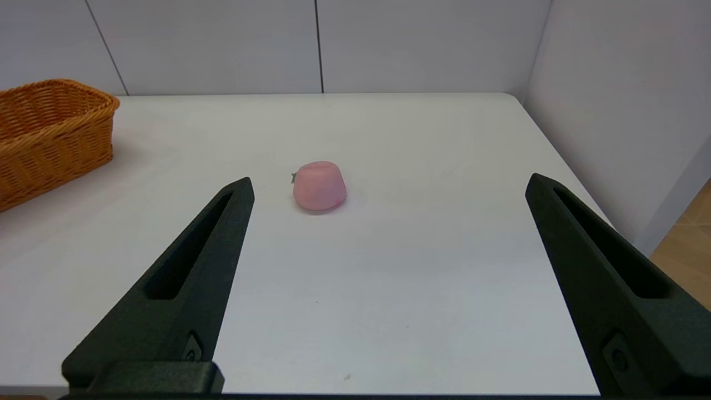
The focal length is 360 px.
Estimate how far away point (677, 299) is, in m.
0.075
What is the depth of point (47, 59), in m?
0.687
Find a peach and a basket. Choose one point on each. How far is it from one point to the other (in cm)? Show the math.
Peach: at (319, 186), depth ~ 42.7 cm
Basket: at (50, 134), depth ~ 46.1 cm
Difference across the image ~ 37.3 cm
Depth difference = 46.1 - 42.7 = 3.4 cm
Distance = sqrt(difference across the image**2 + depth difference**2) = sqrt(37.3**2 + 3.4**2) = 37.5 cm
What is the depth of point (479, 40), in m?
0.623
